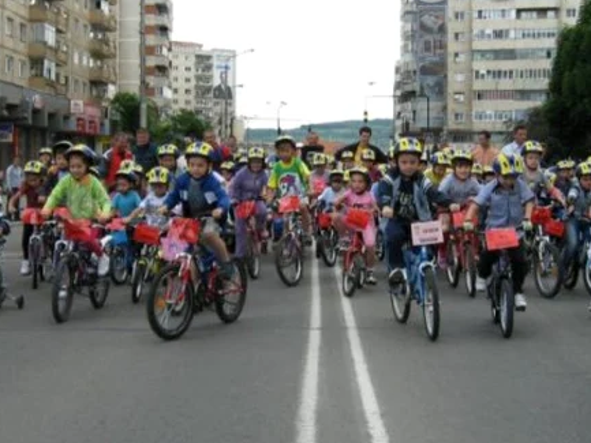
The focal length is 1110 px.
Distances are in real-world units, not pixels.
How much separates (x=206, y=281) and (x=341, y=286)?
162 inches

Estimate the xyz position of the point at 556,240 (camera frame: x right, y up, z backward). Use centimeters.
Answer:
(356, -26, -1503)

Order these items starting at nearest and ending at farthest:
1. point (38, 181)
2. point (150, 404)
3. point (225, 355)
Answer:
point (150, 404) → point (225, 355) → point (38, 181)

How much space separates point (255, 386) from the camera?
8010 mm

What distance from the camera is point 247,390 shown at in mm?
7856

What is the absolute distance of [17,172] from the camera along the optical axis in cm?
3270

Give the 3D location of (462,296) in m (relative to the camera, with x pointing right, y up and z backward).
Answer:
(2.13, -0.96, -14.13)

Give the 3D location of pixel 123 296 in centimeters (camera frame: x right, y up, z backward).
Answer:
(-218, -96, -1426)

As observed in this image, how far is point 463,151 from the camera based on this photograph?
49.7ft

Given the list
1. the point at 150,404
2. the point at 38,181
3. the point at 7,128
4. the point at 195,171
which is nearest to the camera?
the point at 150,404

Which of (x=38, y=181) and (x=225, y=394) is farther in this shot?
(x=38, y=181)

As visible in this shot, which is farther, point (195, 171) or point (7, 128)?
point (7, 128)

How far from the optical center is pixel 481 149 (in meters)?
19.7

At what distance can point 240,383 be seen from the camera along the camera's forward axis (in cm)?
812

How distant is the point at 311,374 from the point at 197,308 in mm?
2791

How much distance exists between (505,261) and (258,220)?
6.13m

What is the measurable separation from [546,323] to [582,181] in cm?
370

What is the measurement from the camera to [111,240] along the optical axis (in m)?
13.8

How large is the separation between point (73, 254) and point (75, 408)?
197 inches

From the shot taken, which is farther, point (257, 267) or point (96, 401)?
point (257, 267)

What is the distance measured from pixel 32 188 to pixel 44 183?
0.34 metres

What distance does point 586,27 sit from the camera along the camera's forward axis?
55.4 meters

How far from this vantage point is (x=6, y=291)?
13004mm
